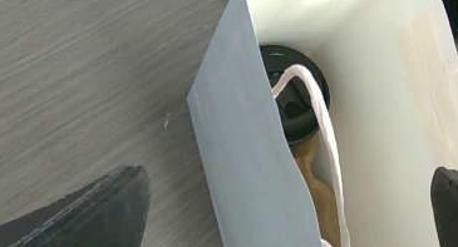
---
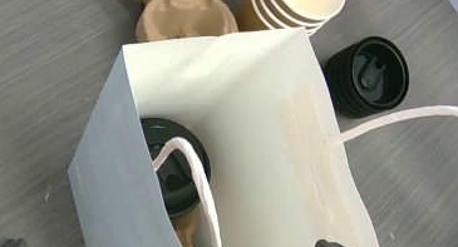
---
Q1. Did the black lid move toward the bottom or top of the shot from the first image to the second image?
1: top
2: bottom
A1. 2

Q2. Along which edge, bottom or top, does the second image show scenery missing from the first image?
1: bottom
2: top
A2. 2

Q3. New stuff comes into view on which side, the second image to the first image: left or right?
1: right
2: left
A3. 2

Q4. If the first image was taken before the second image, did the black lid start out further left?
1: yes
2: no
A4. 2

